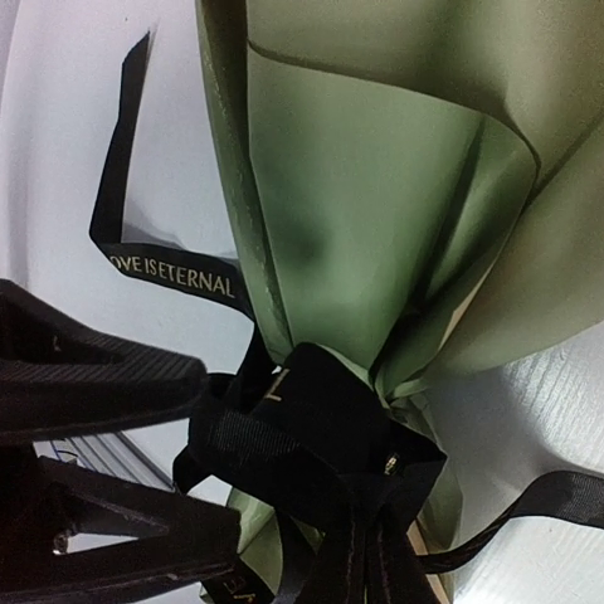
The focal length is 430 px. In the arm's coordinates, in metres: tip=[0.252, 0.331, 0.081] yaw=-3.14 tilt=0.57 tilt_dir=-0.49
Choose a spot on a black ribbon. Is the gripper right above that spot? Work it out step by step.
Black ribbon: at (301, 428)
Going straight down, the gripper lands at: (401, 485)
Gap right in the picture ≈ -0.017 m
Gap up in the picture ≈ 0.022 m
Picture right, in the arm's axes = (cos(yaw), sin(yaw)) = (cos(-3.14), sin(-3.14)) = (-1.000, -0.002)
Picture up, in the arm's axes = (-sin(yaw), cos(yaw)) = (0.002, -1.000)
Move = gap right × picture right + gap up × picture up = -0.017 × (-1.000, -0.002) + 0.022 × (0.002, -1.000) = (0.017, -0.022) m
New position = tip + move = (0.252, 0.331) + (0.017, -0.022) = (0.269, 0.309) m
Length of the move = √(0.017² + (-0.022)²) = 0.028 m
Lined up (within 0.02 m)? 0.028 ≥ 0.02, so no
